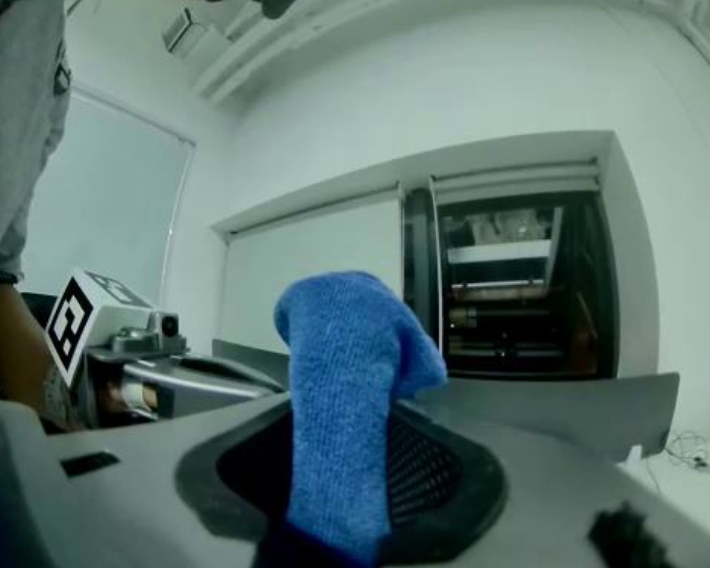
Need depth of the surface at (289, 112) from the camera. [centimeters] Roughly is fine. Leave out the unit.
119
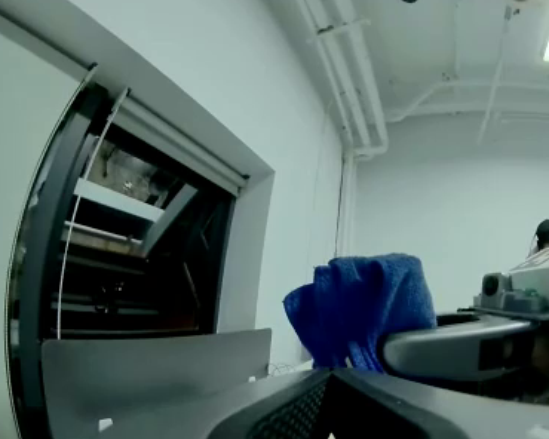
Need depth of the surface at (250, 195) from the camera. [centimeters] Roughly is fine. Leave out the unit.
120
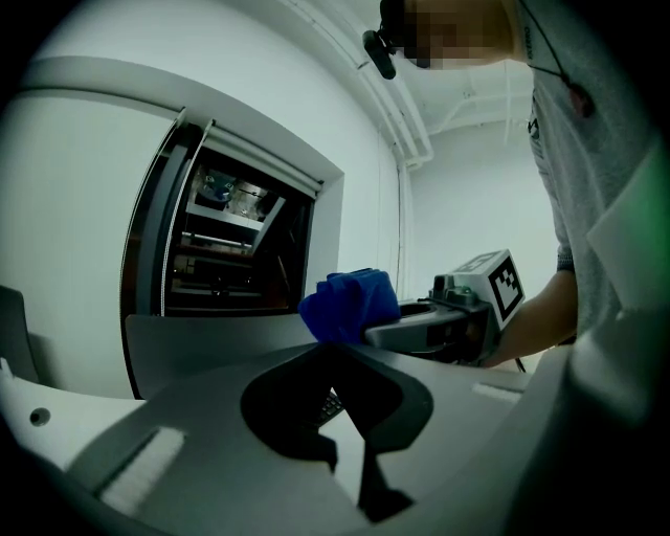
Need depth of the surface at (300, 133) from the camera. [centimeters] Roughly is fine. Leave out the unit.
60
